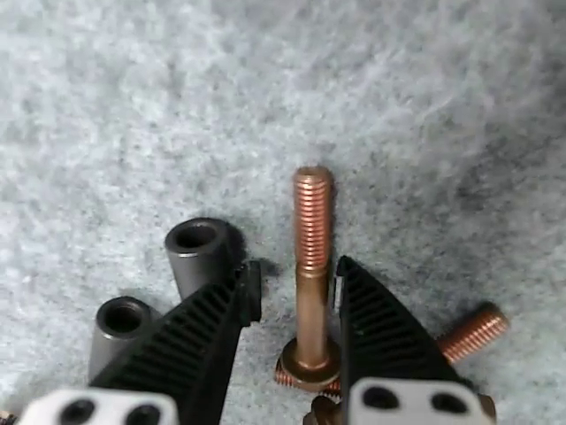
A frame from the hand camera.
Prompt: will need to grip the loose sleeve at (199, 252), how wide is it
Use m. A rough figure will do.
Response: 0.02 m

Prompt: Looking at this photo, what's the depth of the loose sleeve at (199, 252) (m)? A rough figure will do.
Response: 0.11 m

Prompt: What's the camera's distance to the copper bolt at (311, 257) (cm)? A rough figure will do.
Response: 12 cm

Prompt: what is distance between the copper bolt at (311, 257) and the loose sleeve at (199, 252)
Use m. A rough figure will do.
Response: 0.03 m

